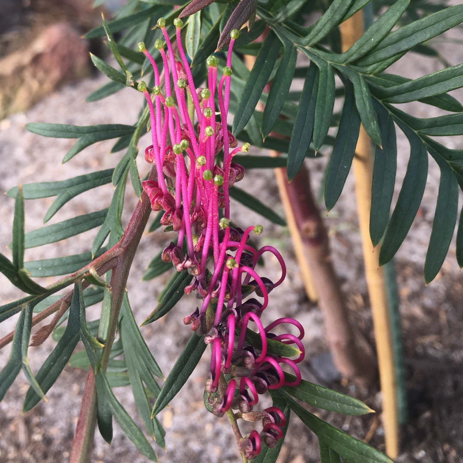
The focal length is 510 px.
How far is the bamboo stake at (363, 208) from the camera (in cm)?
25.4
